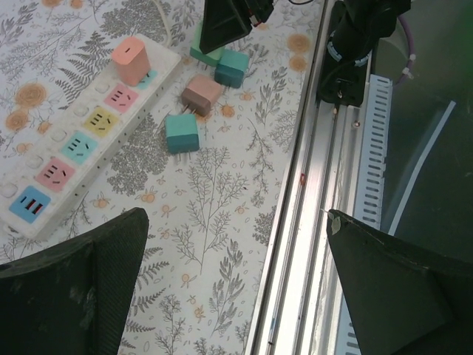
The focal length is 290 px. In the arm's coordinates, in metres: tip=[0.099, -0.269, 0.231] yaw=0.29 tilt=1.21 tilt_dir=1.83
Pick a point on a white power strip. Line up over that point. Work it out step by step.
White power strip: pixel (49, 180)
Where the gripper would land: (225, 252)
Error right in the image ≈ -0.210 m
Error up in the image ≈ 0.077 m
Image right, in the arm's axes = (cos(yaw), sin(yaw)) = (cos(0.29), sin(0.29)) = (0.958, 0.286)
Image up, in the arm's axes = (-sin(yaw), cos(yaw)) = (-0.286, 0.958)
Move = error right · image right + error up · image up = -0.210 · (0.958, 0.286) + 0.077 · (-0.286, 0.958) = (-0.223, 0.014) m
Target = tip + move = (0.099, -0.269) + (-0.223, 0.014) = (-0.124, -0.255) m
Distance to move = √((-0.223)² + 0.014²) = 0.223 m
Lined up before the move (within 0.02 m)? 0.223 ≥ 0.02, so no
